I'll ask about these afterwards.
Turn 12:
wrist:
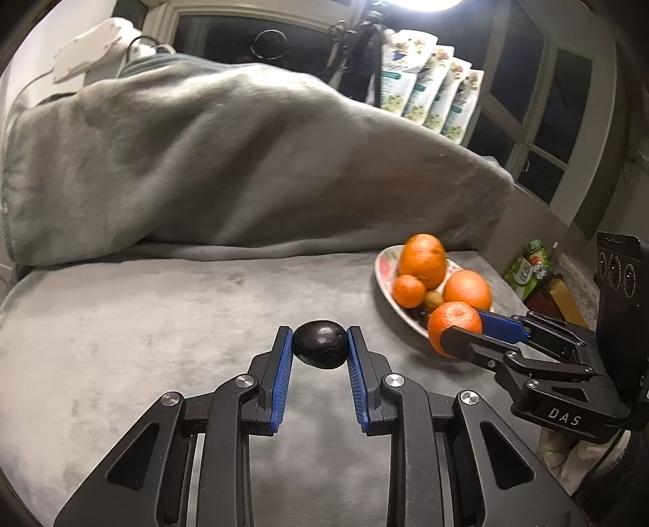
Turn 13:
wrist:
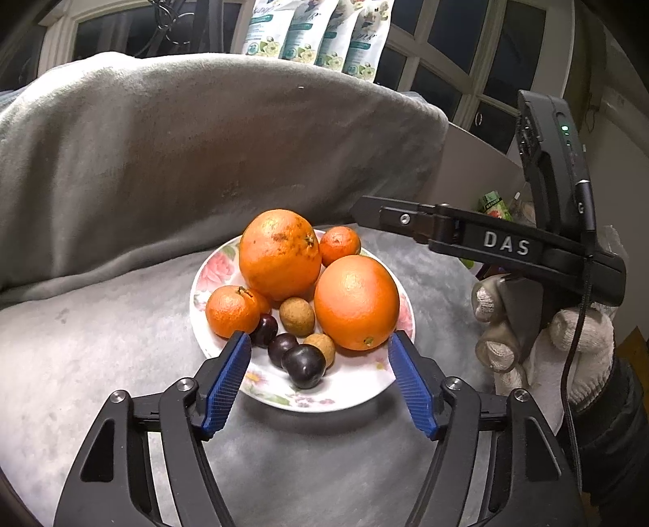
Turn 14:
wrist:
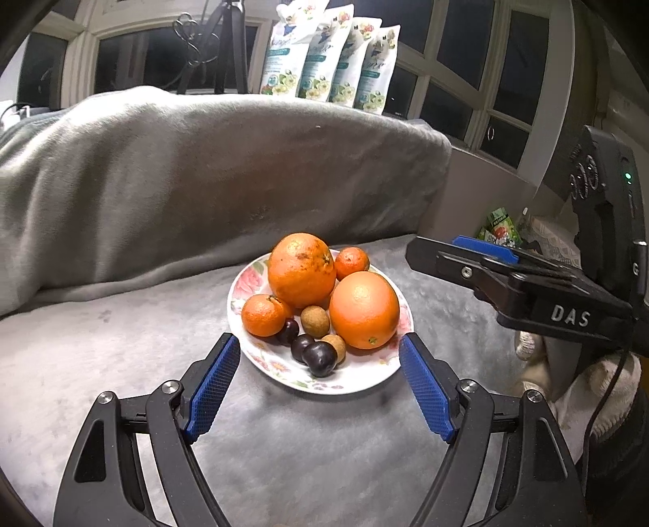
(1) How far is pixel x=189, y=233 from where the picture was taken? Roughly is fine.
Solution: About 244 mm
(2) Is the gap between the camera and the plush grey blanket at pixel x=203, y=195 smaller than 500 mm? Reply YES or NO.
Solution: YES
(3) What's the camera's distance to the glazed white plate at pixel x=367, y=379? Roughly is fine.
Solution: About 181 mm
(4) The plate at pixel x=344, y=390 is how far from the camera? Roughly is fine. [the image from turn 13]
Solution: About 147 mm
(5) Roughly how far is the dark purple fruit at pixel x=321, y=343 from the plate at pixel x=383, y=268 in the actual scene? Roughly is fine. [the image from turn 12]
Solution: About 204 mm
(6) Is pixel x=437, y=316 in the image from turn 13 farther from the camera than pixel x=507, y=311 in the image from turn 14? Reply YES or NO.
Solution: YES
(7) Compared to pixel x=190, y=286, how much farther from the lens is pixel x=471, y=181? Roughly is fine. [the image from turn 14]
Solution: About 210 mm
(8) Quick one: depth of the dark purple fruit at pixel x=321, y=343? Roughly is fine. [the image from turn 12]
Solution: About 106 mm
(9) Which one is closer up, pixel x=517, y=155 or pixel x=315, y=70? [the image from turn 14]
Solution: Pixel x=315, y=70
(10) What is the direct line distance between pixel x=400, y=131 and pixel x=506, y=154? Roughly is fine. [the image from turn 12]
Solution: About 1851 mm
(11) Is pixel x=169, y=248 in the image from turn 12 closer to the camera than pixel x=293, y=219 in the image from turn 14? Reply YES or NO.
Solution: YES
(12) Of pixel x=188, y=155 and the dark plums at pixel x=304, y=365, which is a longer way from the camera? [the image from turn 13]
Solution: Pixel x=188, y=155
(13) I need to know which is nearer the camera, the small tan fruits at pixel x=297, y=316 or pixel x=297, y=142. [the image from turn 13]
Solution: The small tan fruits at pixel x=297, y=316
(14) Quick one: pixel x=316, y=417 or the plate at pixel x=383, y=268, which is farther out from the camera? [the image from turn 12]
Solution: The plate at pixel x=383, y=268
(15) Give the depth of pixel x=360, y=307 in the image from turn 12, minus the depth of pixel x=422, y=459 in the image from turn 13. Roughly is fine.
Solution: 139 mm
